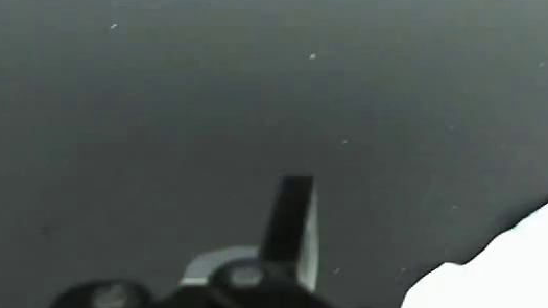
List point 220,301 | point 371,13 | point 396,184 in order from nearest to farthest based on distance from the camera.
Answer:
point 220,301
point 371,13
point 396,184

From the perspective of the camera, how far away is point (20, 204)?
531mm

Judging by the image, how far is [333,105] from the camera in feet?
1.60

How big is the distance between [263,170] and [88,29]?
13.8cm

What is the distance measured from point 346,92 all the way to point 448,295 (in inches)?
6.35

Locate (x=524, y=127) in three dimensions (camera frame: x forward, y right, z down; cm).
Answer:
(48.1, 16.3, -1.7)

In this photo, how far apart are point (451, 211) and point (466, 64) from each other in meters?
0.10

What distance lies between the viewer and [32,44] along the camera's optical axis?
0.49 m

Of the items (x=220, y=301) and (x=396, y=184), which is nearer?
(x=220, y=301)

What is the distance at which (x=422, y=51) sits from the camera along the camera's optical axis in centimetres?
46.9

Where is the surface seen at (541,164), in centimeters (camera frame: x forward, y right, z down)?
(48.9, 17.7, 0.7)

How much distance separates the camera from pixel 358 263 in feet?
1.72

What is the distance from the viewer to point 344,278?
0.53 metres

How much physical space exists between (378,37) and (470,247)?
0.526ft

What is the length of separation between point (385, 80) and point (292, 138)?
0.07 metres

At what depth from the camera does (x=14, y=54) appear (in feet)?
1.62

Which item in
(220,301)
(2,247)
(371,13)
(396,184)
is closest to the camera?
(220,301)

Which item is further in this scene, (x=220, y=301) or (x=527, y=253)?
(x=527, y=253)

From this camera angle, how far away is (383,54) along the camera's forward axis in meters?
0.47

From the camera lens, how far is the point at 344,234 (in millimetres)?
517

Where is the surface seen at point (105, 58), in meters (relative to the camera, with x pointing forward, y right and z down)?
(0.490, -0.102, -0.059)

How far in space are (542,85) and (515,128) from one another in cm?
3.3

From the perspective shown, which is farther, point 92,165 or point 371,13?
point 92,165
